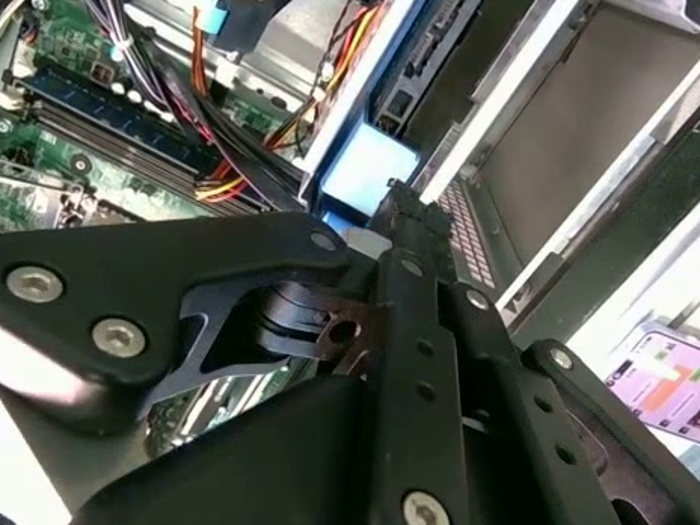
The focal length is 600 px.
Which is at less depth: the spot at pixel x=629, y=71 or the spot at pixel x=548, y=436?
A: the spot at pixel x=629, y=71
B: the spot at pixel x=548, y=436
B: the spot at pixel x=548, y=436
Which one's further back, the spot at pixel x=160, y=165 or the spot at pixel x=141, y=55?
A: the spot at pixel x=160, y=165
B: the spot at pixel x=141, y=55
A: the spot at pixel x=160, y=165
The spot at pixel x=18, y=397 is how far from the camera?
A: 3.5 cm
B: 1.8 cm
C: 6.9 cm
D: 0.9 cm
C: 6.9 cm
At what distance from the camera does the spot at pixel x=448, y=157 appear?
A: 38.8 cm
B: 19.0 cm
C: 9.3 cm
B: 19.0 cm
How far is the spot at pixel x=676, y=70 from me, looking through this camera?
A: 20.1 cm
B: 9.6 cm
A: 20.1 cm
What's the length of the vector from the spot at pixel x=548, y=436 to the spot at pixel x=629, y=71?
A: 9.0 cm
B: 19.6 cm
B: 19.6 cm
